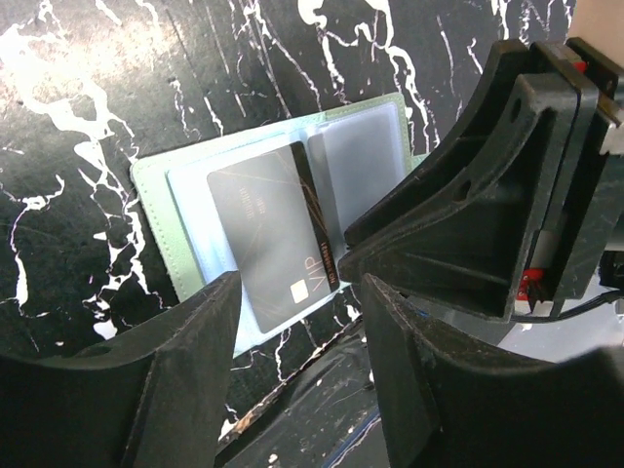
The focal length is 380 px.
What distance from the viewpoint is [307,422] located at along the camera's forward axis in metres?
0.24

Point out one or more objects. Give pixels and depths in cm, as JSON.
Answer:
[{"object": "dark card", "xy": [274, 235], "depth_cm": 18.9}]

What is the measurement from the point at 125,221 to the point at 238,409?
119mm

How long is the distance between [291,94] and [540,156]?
4.78 inches

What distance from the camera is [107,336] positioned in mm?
163

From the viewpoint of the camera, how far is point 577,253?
0.14 meters

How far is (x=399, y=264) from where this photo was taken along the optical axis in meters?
0.18

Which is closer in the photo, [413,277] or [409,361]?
[409,361]

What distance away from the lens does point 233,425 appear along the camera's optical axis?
208mm

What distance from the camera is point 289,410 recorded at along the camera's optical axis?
0.23m

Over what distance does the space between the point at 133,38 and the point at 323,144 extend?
0.322ft

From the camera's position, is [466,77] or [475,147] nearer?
[475,147]

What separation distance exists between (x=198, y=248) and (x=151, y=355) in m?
0.10

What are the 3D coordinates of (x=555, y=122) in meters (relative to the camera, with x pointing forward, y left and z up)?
(0.113, -0.075, 0.034)

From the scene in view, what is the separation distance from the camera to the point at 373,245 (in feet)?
0.59

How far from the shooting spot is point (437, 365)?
0.216ft

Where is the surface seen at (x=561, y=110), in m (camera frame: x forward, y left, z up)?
(0.110, -0.075, 0.037)

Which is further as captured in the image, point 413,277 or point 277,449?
point 277,449
